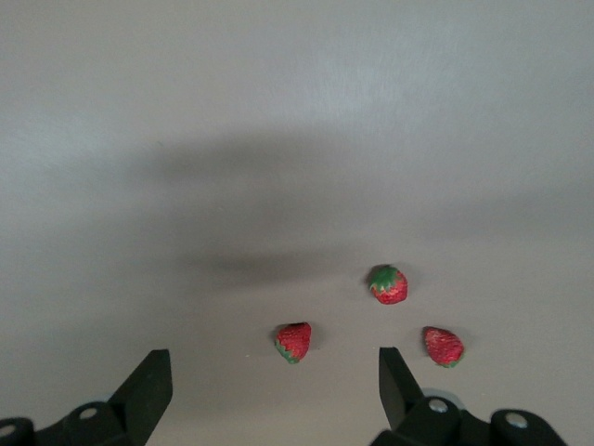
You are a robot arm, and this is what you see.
Prompt: Camera distance of the spot at (225, 181)?
Response: ~12.2 in

Prompt: Depth check: is the spot at (238, 329) in front of the spot at (128, 98) from the camera's point of view? Write 1 for yes and 0 for no.
Response: 0

Prompt: The spot at (62, 384): how much farther than the spot at (136, 390)?
Response: ~10.2 in

